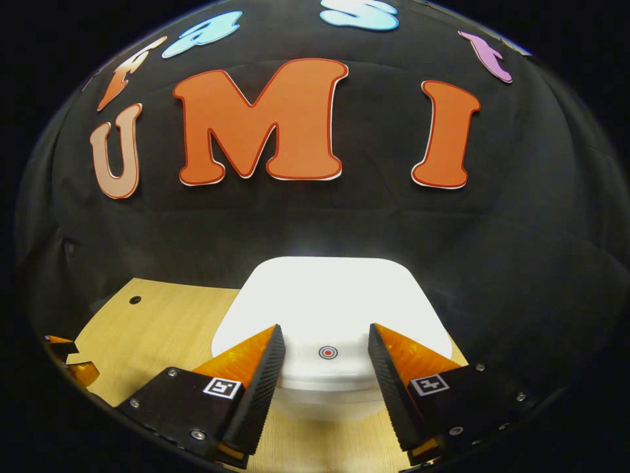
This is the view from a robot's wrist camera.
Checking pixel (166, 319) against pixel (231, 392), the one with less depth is pixel (231, 392).
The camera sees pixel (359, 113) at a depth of 36.3 cm.
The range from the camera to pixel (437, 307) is 53.4 cm.
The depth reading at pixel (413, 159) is 40.5 cm.
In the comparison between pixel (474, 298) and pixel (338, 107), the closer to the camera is pixel (338, 107).
